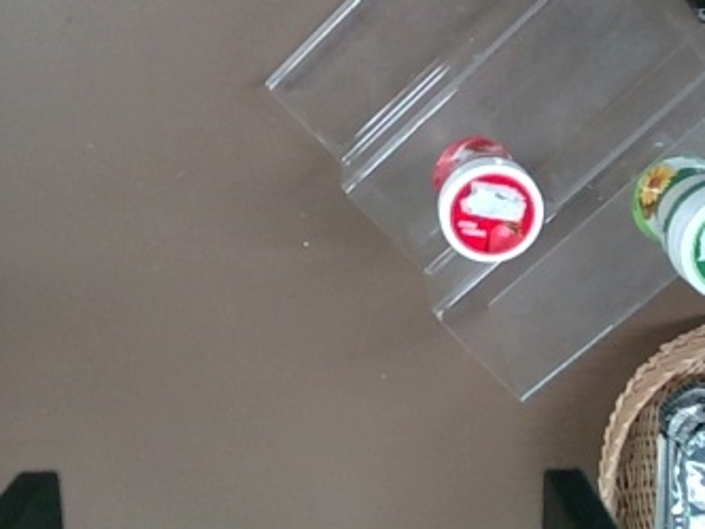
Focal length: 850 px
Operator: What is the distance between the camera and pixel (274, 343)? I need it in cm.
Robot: The distance from the camera to pixel (274, 343) is 65.3 cm.
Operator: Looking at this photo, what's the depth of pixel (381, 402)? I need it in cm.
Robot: The z-distance from the camera to pixel (381, 402) is 66.7 cm.
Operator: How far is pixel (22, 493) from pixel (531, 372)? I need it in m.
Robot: A string stretched from pixel (22, 493) to pixel (531, 372) would measure 0.507 m.
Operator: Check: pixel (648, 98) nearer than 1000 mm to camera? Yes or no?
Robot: Yes.
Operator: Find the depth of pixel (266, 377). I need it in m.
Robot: Pixel (266, 377) lies at roughly 0.663 m from the camera.
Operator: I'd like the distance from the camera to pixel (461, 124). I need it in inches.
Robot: Pixel (461, 124) sits 22.9 in from the camera.
